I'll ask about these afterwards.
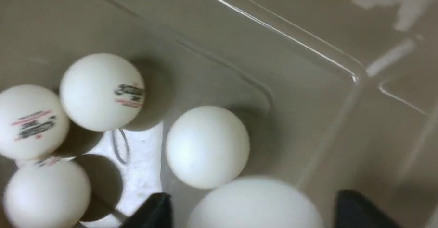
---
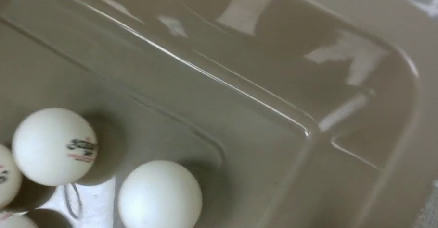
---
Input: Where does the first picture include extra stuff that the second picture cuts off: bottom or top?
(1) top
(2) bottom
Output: 2
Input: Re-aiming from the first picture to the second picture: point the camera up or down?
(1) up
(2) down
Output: 1
